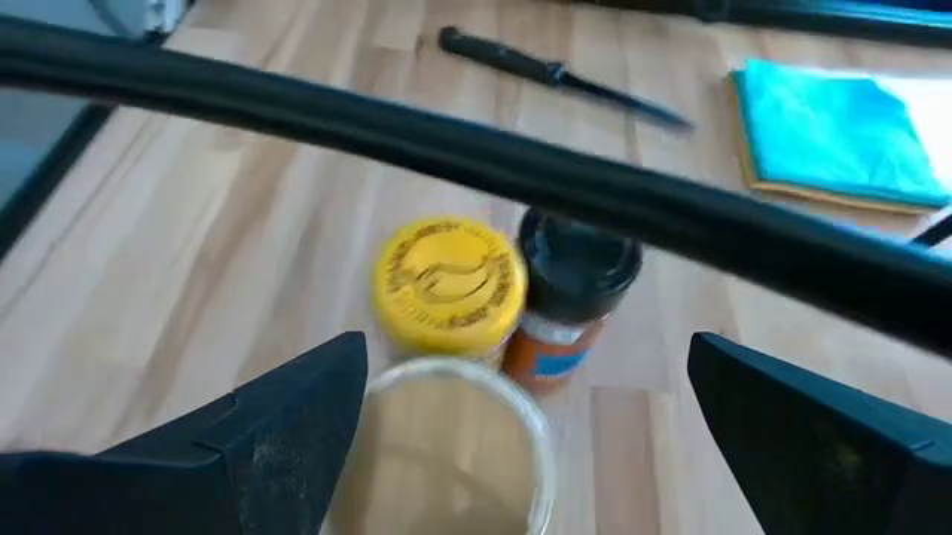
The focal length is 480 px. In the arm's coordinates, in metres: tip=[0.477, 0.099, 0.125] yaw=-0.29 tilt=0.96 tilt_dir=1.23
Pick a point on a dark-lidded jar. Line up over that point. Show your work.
Dark-lidded jar: at (583, 260)
Going straight down, the gripper lands at: (515, 390)
Gap right in the image ≈ 0.025 m
Gap up in the image ≈ 0.048 m
Image right, in the arm's axes = (cos(yaw), sin(yaw)) = (cos(-0.29), sin(-0.29)) = (0.958, -0.286)
Image up, in the arm's axes = (-sin(yaw), cos(yaw)) = (0.286, 0.958)
Move = gap right × image right + gap up × image up = 0.025 × (0.958, -0.286) + 0.048 × (0.286, 0.958) = (0.038, 0.039) m
Target = tip + move = (0.477, 0.099) + (0.038, 0.039) = (0.515, 0.138) m
Length of the move = √(0.038² + 0.039²) = 0.054 m
Lined up before the move (within 0.02 m)? 0.054 ≥ 0.02, so no
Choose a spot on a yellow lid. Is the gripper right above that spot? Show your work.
Yellow lid: at (451, 268)
Going straight down, the gripper lands at: (515, 390)
Gap right in the image ≈ -0.019 m
Gap up in the image ≈ 0.039 m
Image right, in the arm's axes = (cos(yaw), sin(yaw)) = (cos(-0.29), sin(-0.29)) = (0.958, -0.286)
Image up, in the arm's axes = (-sin(yaw), cos(yaw)) = (0.286, 0.958)
Move = gap right × image right + gap up × image up = -0.019 × (0.958, -0.286) + 0.039 × (0.286, 0.958) = (-0.007, 0.043) m
Target = tip + move = (0.477, 0.099) + (-0.007, 0.043) = (0.470, 0.142) m
Length of the move = √((-0.007)² + 0.043²) = 0.044 m
Lined up (within 0.02 m)? 0.044 ≥ 0.02, so no
